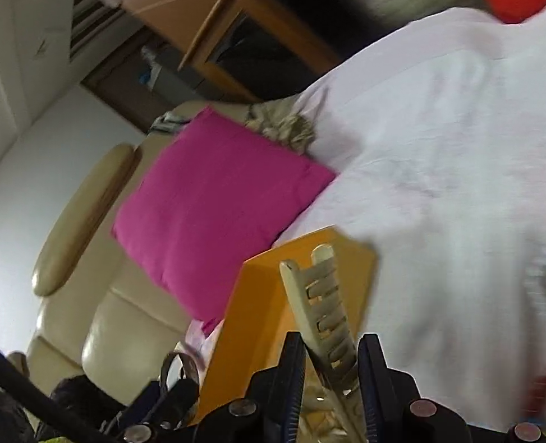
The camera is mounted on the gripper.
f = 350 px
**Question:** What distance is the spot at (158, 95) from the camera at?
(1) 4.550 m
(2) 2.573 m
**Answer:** 1

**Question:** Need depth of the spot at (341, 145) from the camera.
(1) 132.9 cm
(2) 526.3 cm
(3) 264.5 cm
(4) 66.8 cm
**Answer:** 4

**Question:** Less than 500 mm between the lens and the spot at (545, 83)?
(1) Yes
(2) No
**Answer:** 1

